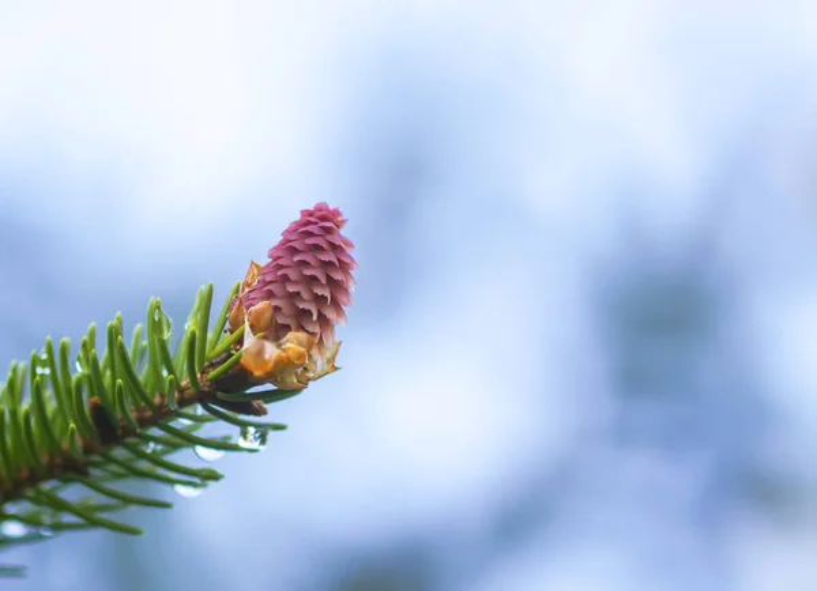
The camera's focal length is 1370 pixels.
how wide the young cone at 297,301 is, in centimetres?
1.6 cm
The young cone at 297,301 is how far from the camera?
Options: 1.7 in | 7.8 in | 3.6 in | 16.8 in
7.8 in
